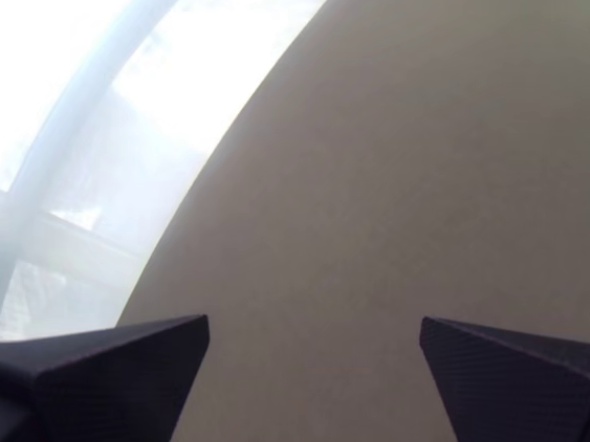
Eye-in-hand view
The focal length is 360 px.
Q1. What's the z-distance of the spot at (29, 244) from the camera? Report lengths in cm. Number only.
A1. 45.9

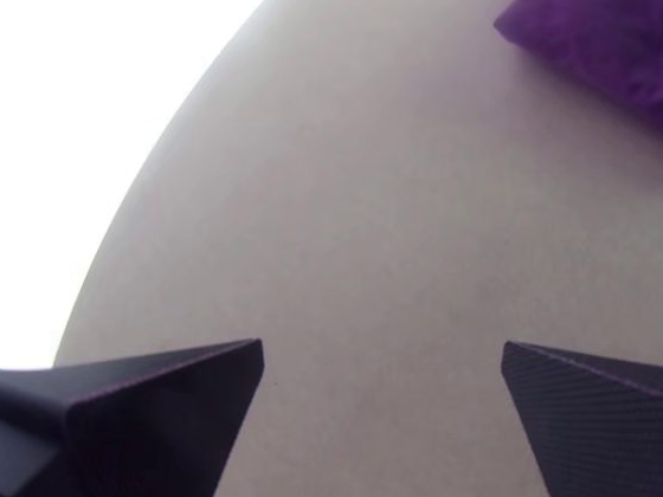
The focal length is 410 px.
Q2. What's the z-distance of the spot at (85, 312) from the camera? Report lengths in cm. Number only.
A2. 37.3

